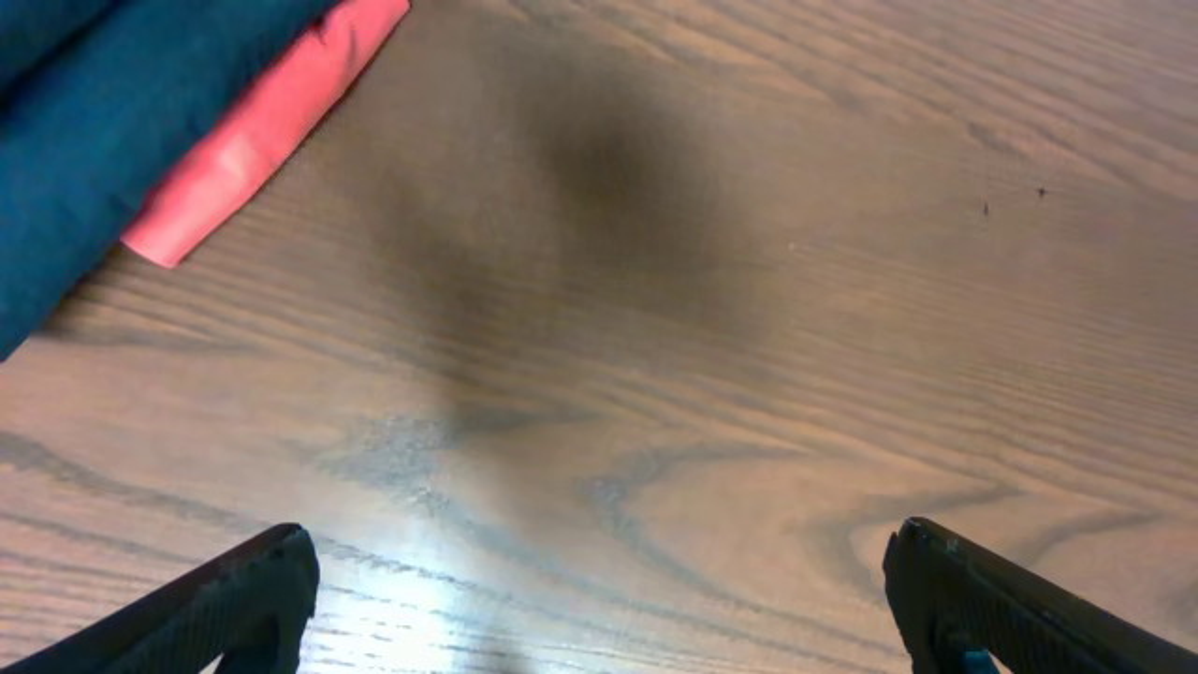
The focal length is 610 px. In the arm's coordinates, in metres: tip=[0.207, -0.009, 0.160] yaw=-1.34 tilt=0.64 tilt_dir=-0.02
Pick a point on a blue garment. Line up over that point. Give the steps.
Blue garment: pixel (113, 113)
Going straight down, the gripper lands at: (527, 479)
Gap right in the image ≈ -0.142 m
Gap up in the image ≈ 0.122 m
Image right, in the arm's axes = (cos(yaw), sin(yaw)) = (cos(-1.34), sin(-1.34)) = (0.229, -0.973)
Image up, in the arm's axes = (-sin(yaw), cos(yaw)) = (0.973, 0.229)
Move = gap right × image right + gap up × image up = -0.142 × (0.229, -0.973) + 0.122 × (0.973, 0.229) = (0.086, 0.166) m
Goal = tip + move = (0.207, -0.009) + (0.086, 0.166) = (0.293, 0.157) m
Length of the move = √(0.086² + 0.166²) = 0.187 m
Lined up to begin with (within 0.02 m)? 0.187 ≥ 0.02, so no
